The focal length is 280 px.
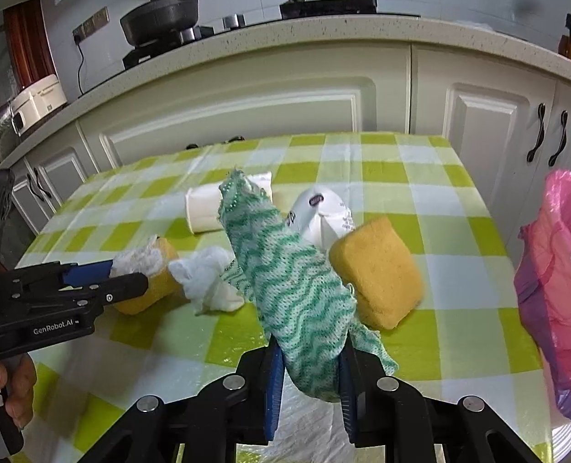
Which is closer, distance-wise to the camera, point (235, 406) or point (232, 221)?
point (235, 406)

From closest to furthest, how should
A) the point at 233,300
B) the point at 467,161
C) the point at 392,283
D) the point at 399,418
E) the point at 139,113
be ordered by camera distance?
the point at 399,418 < the point at 392,283 < the point at 233,300 < the point at 467,161 < the point at 139,113

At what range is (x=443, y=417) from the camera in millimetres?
57

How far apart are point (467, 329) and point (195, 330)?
0.21 metres

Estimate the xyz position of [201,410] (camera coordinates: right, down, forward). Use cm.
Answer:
(-2.3, 4.6, 6.0)

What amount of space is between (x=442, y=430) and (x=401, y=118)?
1.575 feet

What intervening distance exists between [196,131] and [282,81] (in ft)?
0.66

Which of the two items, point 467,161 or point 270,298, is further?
point 467,161

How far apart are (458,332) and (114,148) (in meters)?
0.75

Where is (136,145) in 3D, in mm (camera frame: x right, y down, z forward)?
(-344, -206, 564)

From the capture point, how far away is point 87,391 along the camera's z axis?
0.584ft

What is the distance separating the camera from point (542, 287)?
5.64 inches

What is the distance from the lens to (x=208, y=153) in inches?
19.05

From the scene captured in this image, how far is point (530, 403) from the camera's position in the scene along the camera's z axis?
0.11 metres

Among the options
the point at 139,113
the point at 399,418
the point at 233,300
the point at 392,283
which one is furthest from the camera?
the point at 139,113

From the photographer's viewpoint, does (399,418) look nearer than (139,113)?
Yes

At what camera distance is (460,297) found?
0.19 meters

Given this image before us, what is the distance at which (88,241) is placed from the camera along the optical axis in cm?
35.9

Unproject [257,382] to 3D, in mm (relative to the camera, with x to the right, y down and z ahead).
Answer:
(-9, 46, 77)

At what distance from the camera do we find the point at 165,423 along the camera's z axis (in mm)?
59

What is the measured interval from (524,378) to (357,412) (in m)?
0.17

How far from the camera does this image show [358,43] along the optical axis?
0.36 metres

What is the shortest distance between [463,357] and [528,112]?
48.4cm
